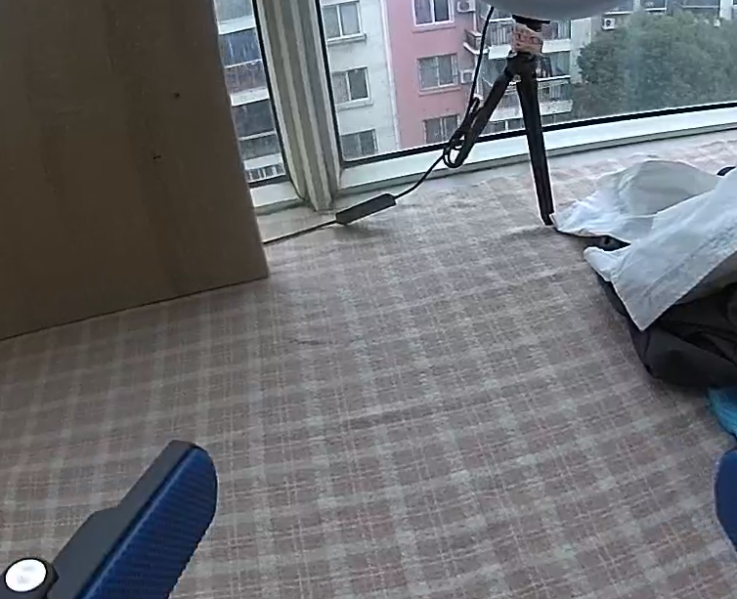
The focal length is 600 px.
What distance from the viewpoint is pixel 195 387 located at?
510 mm

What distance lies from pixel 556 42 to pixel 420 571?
2.052 feet

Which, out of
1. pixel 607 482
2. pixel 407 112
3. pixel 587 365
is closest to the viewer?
pixel 607 482

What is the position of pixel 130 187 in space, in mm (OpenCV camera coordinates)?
(-238, -107, 558)

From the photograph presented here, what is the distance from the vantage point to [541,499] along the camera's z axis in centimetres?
37.6

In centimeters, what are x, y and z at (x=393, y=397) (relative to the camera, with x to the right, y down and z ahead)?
(1.9, 7.7, 47.0)

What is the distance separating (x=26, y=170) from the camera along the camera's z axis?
53.1cm

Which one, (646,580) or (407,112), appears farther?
(407,112)

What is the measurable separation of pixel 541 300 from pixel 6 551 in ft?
1.693

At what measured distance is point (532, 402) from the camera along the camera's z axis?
17.41 inches

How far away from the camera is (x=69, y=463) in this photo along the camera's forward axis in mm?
459

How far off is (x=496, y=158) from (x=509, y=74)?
15.2 cm

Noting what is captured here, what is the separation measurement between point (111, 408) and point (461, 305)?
0.332m

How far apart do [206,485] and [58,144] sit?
20.80 inches

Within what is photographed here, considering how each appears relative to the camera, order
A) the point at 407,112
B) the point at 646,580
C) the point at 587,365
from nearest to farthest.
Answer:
the point at 646,580 → the point at 587,365 → the point at 407,112

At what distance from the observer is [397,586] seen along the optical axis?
346mm

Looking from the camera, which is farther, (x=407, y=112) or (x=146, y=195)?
(x=407, y=112)

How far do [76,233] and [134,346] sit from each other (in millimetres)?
132

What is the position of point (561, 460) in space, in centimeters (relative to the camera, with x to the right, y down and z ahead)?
(13.2, 11.5, 39.7)

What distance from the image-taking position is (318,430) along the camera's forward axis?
45.6 centimetres

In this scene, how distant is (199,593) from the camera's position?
35.8 cm

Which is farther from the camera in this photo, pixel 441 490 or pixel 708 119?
pixel 708 119

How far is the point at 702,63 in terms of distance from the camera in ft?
2.335
